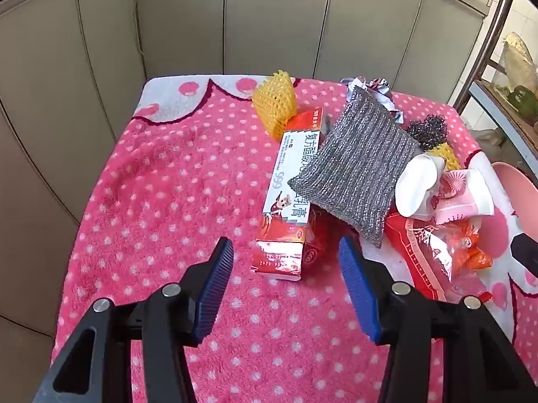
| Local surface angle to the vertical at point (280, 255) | 54 deg |
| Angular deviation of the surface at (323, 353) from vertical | 90 deg |
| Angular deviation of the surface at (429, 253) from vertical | 49 deg |
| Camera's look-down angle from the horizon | 55 deg |
